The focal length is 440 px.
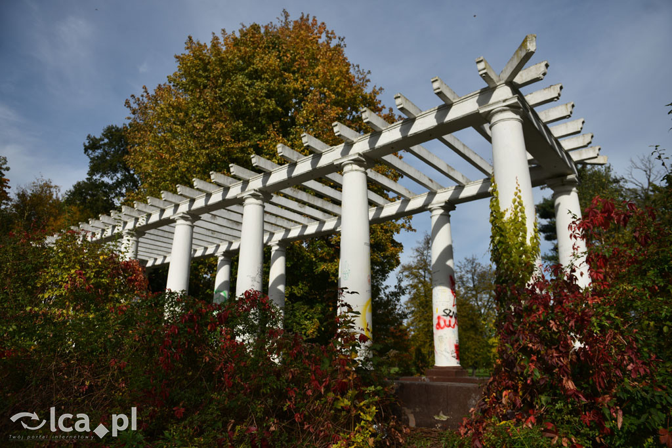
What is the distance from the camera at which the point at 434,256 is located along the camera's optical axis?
50.8 feet

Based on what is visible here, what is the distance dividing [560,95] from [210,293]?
82.0 feet

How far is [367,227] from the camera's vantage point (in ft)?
42.1

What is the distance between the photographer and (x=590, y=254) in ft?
24.3

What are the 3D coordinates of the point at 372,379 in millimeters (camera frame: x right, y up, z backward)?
(659, -2814, -8008)

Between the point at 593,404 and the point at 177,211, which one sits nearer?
the point at 593,404

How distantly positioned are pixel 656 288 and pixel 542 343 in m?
1.71

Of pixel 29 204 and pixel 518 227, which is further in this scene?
pixel 29 204

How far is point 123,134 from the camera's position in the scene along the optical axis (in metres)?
44.3

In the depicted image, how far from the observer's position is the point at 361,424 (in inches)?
283

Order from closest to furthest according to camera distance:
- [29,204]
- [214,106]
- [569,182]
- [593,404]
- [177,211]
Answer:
1. [593,404]
2. [569,182]
3. [177,211]
4. [214,106]
5. [29,204]

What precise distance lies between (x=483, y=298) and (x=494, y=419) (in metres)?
31.1

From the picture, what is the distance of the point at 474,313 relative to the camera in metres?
32.1

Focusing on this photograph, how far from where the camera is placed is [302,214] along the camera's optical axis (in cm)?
2094

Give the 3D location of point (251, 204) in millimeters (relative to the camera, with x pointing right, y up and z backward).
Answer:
(-3199, 716, -16656)

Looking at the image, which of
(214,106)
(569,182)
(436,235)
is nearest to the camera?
(569,182)

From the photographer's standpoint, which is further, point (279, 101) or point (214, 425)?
point (279, 101)

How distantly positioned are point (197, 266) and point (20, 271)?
18.8m

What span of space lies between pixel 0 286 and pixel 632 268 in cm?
1290

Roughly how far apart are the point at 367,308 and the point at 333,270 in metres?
12.7

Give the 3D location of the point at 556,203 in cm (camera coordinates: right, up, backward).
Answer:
(675, 62, -1352)

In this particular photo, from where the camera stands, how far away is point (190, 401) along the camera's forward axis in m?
7.58

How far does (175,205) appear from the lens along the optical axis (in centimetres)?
1962
